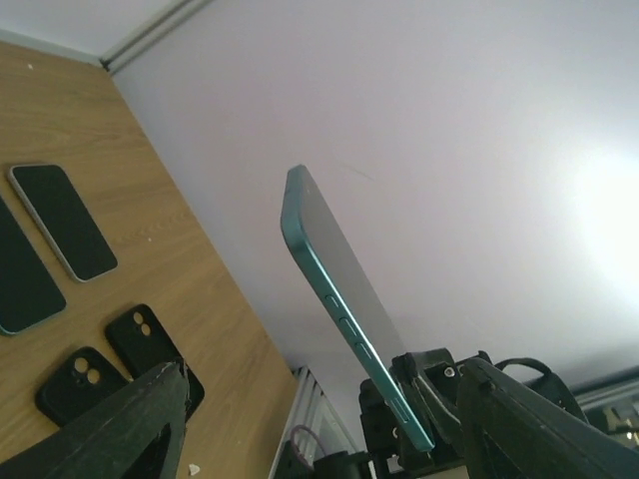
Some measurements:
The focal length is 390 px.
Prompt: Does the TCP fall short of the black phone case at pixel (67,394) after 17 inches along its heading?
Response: no

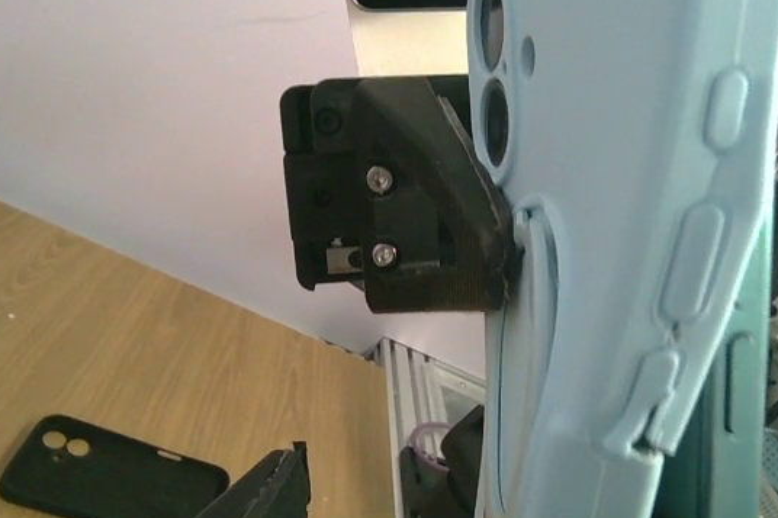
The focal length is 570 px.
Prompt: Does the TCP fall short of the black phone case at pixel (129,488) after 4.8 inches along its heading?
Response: yes

